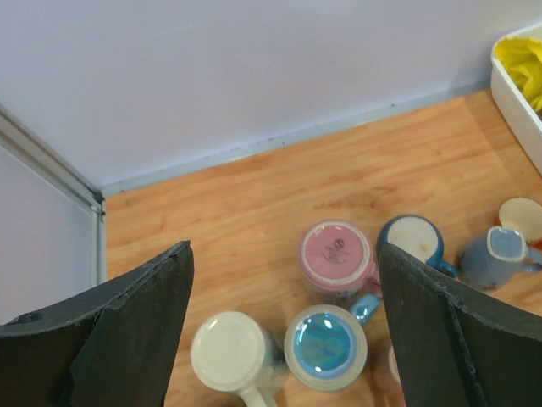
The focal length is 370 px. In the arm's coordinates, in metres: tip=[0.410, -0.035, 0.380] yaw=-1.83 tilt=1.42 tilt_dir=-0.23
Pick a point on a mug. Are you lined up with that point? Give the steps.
Mug: pixel (235, 352)
Going straight down, the gripper lands at: (322, 351)
Offset right in the picture ≈ -0.082 m
Offset up in the picture ≈ -0.003 m
Picture right, in the arm's axes = (cos(yaw), sin(yaw)) = (cos(-1.83), sin(-1.83)) = (-0.256, -0.967)
Picture up, in the arm's axes = (-sin(yaw), cos(yaw)) = (0.967, -0.256)
Move = offset right · picture right + offset up · picture up = -0.082 · (-0.256, -0.967) + (-0.003) · (0.967, -0.256) = (0.018, 0.080) m
Goal = tip + move = (0.410, -0.035) + (0.018, 0.080) = (0.428, 0.045) m
Length of the move = √(0.018² + 0.080²) = 0.082 m
Lined up (within 0.02 m)? 0.082 ≥ 0.02, so no
